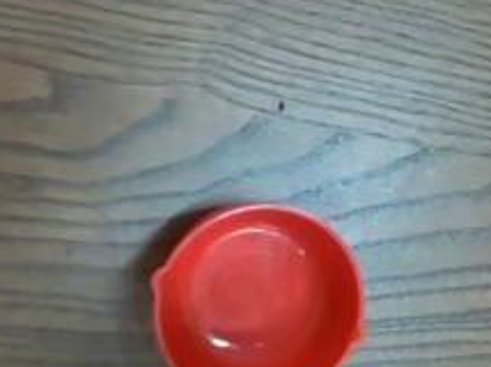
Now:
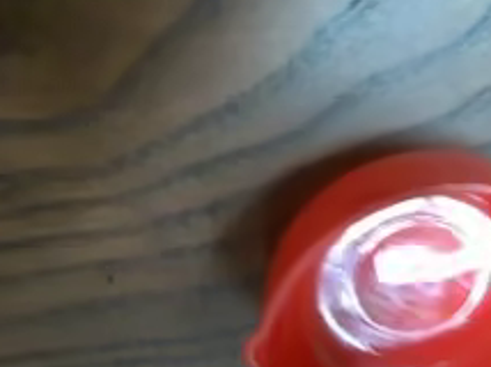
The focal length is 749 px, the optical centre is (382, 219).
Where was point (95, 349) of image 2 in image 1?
[44, 296]
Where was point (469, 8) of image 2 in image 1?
[304, 145]
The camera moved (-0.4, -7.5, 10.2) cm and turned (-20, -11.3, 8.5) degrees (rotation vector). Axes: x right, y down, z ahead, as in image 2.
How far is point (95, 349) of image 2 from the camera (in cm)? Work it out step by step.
Same point in image 1: (44, 296)
Lens distortion: small
With the camera's turn undone = (44, 296) rotated by (20, 11.3, -8.5) degrees = (201, 71)
Disparity in y = 71 - 349 = -278 px
Pixels from centre = 71 - 219 = -148 px
Depth = (focal length · move down - pixels from centre · move ahead) / disparity = (749 · (-7.5) - (-148) · 10.2) / (-278) = (-5617.5 - (-1509.6)) / (-278) = -4107.9 / (-278) = 14.8 cm
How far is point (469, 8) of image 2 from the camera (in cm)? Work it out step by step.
Same point in image 1: (304, 145)
Lens distortion: small
With the camera's turn undone = (304, 145) rotated by (20, 11.3, -8.5) degrees = (421, -137)
Disparity in y = -137 - 8 = -145 px
Pixels from centre = -137 - 219 = -356 px
Depth = (focal length · move down - pixels from centre · move ahead) / disparity = (749 · (-7.5) - (-356) · 10.2) / (-145) = (-5617.5 - (-3631.2)) / (-145) = -1986.3 / (-145) = 13.7 cm
